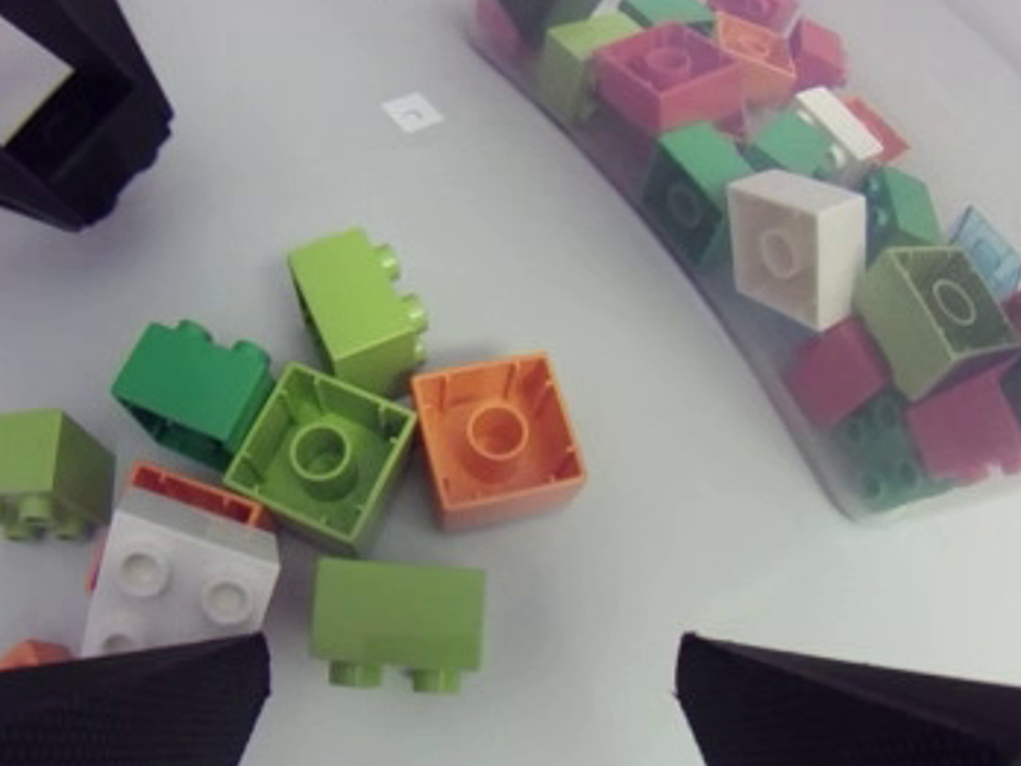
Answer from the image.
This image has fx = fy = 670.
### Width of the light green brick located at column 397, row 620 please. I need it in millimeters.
around 19 millimeters

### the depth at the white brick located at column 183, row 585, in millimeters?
around 107 millimeters

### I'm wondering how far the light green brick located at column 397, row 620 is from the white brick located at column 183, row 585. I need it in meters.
around 0.039 meters

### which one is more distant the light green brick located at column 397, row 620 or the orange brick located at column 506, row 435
the orange brick

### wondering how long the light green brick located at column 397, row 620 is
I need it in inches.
around 1.2 inches

